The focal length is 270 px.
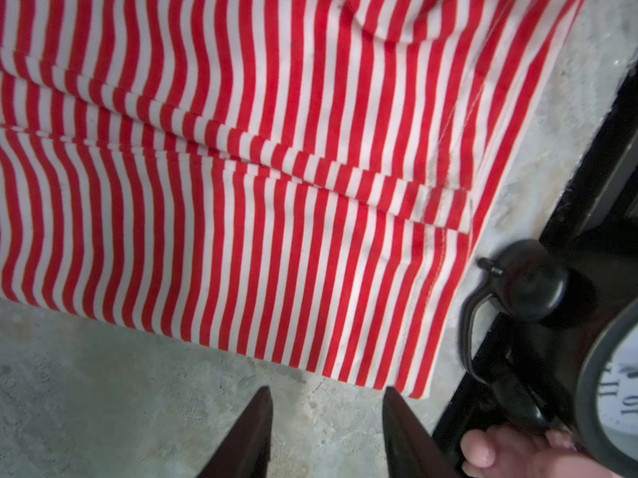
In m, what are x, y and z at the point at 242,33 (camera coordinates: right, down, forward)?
(-0.031, -0.077, 0.111)

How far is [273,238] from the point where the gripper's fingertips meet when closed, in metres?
0.070

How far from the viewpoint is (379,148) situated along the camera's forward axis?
120 mm

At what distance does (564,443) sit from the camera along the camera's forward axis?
4.65 inches

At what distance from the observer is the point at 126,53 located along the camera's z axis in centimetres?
11.4

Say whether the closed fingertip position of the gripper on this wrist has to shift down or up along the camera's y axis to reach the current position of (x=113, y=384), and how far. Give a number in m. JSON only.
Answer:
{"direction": "down", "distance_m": 0.025}

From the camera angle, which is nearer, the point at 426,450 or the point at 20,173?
the point at 426,450

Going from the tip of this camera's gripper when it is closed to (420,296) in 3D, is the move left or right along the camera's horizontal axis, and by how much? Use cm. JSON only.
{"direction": "right", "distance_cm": 5.0}

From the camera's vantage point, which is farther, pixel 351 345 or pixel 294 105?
pixel 351 345

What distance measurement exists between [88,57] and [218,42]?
2.12 inches

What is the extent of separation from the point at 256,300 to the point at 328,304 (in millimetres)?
37

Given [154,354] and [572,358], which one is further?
[154,354]

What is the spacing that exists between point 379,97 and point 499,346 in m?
0.136

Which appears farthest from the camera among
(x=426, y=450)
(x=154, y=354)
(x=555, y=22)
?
(x=154, y=354)

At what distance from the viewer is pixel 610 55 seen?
11.1cm

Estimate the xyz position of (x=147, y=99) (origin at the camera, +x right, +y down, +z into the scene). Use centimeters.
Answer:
(-7.2, -5.4, 11.6)

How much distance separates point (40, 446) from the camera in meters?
0.166

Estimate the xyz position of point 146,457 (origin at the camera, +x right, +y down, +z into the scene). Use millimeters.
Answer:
(-108, 128, 168)

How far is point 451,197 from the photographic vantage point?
124mm

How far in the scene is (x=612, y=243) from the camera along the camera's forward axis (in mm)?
116

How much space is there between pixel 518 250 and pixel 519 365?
0.195ft

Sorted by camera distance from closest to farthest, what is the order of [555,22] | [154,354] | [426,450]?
[426,450], [555,22], [154,354]

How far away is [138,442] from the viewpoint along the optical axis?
0.165 meters

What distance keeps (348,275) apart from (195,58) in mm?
111

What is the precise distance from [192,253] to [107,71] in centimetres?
7.8

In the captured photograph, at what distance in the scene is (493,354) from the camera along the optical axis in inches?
5.65

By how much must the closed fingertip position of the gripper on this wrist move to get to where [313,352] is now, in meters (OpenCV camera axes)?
(-0.005, 0.004, 0.051)
